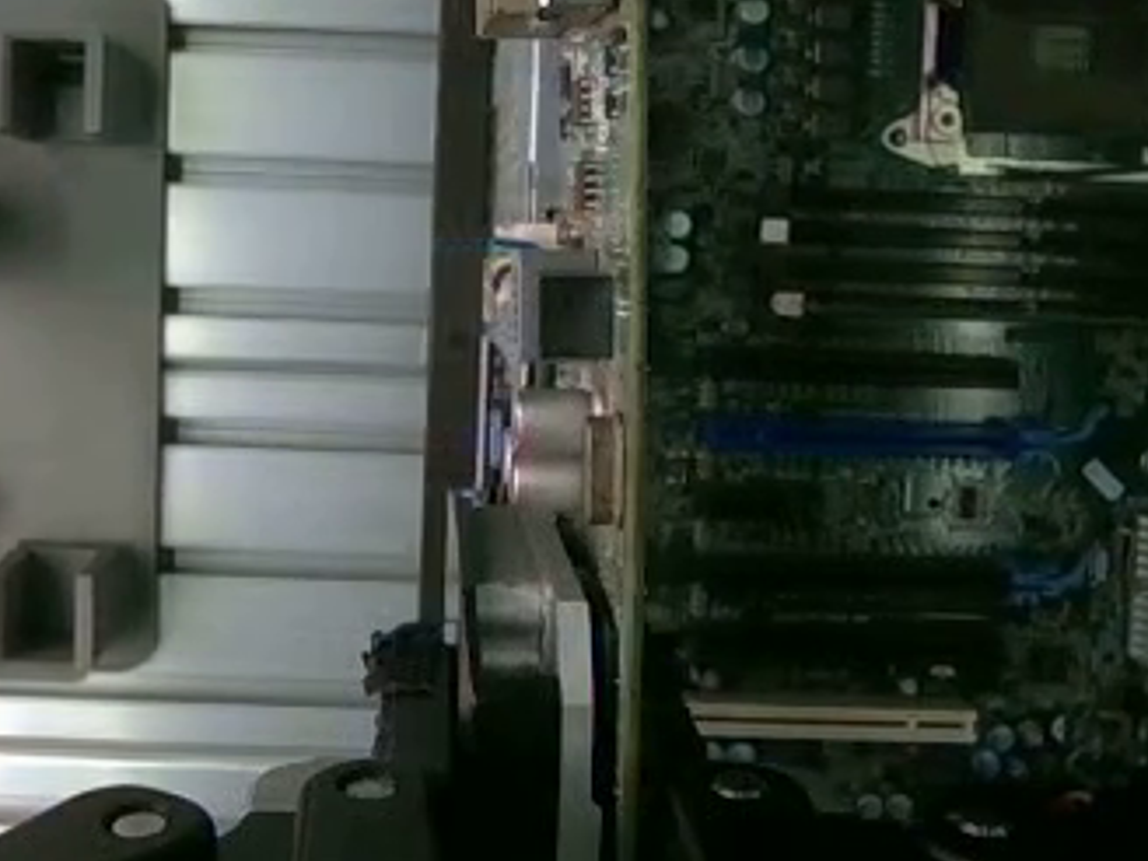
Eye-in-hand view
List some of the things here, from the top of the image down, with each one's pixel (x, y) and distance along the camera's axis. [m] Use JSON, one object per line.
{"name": "black ram slot", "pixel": [768, 362], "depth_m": 0.401}
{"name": "blue plastic part", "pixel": [880, 439], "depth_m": 0.402}
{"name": "blue plastic part", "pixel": [1030, 586], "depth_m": 0.397}

